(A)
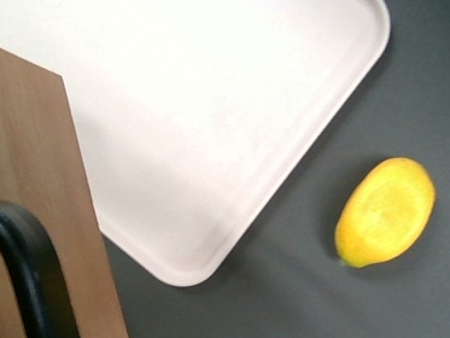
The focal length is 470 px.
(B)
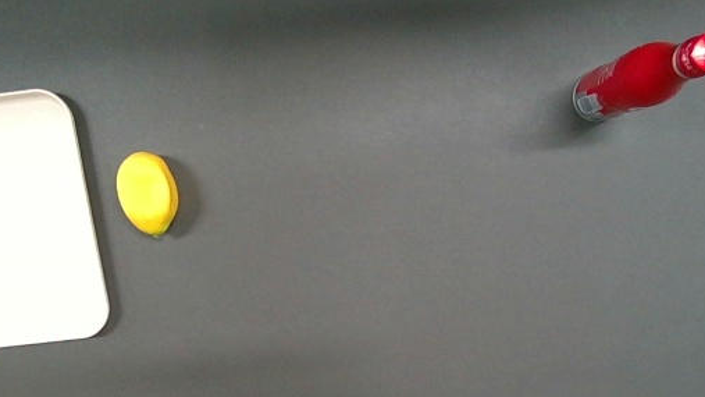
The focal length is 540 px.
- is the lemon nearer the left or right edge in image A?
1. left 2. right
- 2
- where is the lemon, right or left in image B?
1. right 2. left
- 2
